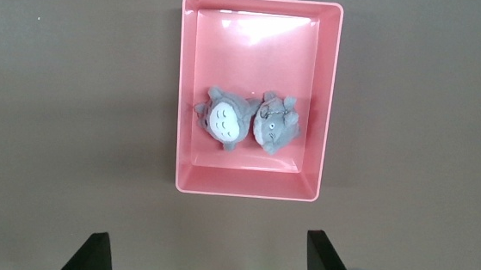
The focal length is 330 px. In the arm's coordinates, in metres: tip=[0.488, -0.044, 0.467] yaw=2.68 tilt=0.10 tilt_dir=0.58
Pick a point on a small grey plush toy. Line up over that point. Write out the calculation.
Small grey plush toy: pixel (225, 116)
Going straight down, the gripper lands at: (234, 102)
Error right in the image ≈ -0.013 m
Error up in the image ≈ -0.022 m
Image right, in the arm's axes = (cos(yaw), sin(yaw)) = (cos(2.68), sin(2.68)) = (-0.895, 0.445)
Image up, in the arm's axes = (-sin(yaw), cos(yaw)) = (-0.445, -0.895)
Move = error right × image right + error up × image up = -0.013 × (-0.895, 0.445) + (-0.022) × (-0.445, -0.895) = (0.021, 0.014) m
Target = tip + move = (0.488, -0.044) + (0.021, 0.014) = (0.509, -0.030) m
Distance to move = √(0.021² + 0.014²) = 0.025 m
Lined up before moving (within 0.02 m)? 0.025 ≥ 0.02, so no
